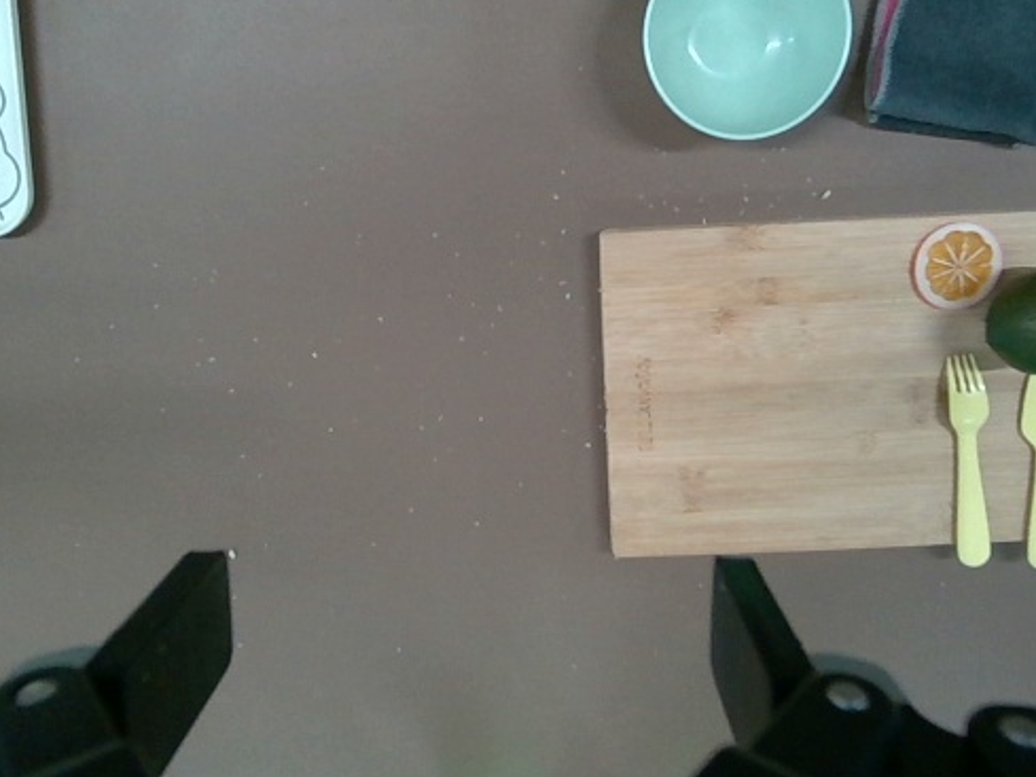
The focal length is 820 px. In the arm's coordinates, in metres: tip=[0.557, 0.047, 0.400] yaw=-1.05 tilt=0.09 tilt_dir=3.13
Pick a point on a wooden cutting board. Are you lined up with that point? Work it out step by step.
Wooden cutting board: pixel (774, 354)
Going straight down, the gripper lands at: (537, 254)
Gap right in the picture: about 0.159 m
Gap up in the picture: about -0.067 m
Picture right, in the arm's axes = (cos(yaw), sin(yaw)) = (cos(-1.05), sin(-1.05)) = (0.498, -0.867)
Picture up, in the arm's axes = (-sin(yaw), cos(yaw)) = (0.867, 0.498)
Move = gap right * picture right + gap up * picture up = 0.159 * (0.498, -0.867) + (-0.067) * (0.867, 0.498) = (0.021, -0.171) m
Target = tip + move = (0.557, 0.047) + (0.021, -0.171) = (0.578, -0.124) m
Distance to move = sqrt(0.021^2 + (-0.171)^2) = 0.172 m
Lined up (within 0.02 m)? 0.172 >= 0.02, so no
